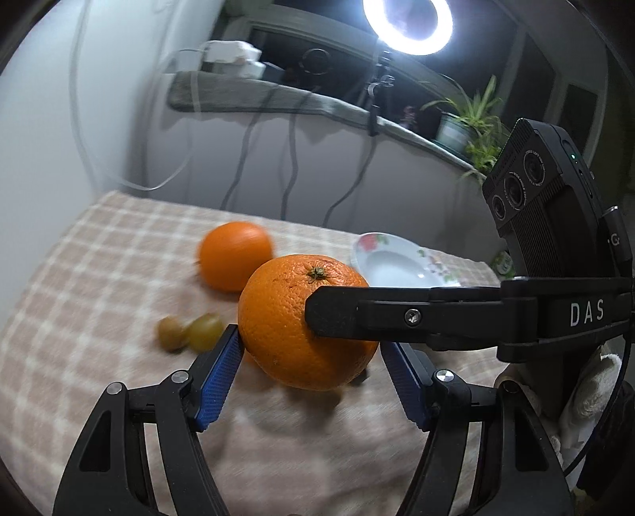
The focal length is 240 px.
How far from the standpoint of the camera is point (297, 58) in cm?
88.1

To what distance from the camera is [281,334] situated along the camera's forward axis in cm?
9.2

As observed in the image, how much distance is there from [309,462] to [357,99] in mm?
634

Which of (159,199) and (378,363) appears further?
(159,199)

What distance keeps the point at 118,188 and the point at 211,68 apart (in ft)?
1.021

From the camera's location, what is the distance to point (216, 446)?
115mm

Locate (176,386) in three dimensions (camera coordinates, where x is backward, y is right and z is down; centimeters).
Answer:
(-6.7, -4.7, 4.2)

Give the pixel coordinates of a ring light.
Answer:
(408,20)

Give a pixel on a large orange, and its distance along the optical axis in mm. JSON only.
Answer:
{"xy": [293, 322], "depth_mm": 93}

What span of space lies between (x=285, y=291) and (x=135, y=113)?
0.468 metres

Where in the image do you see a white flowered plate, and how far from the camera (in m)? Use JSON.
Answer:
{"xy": [397, 258], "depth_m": 0.346}

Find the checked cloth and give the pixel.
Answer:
(99, 278)

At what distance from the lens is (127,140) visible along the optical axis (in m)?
0.308

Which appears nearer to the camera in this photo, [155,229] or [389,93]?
[155,229]

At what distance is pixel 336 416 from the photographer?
0.159 m

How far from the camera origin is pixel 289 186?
515mm

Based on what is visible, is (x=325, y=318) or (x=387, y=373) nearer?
(x=325, y=318)

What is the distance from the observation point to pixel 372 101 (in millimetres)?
414

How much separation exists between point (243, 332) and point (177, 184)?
488 millimetres

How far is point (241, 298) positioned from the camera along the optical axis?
0.111 m

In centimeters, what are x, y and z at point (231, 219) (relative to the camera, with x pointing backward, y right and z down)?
(-31.8, -11.2, -6.1)
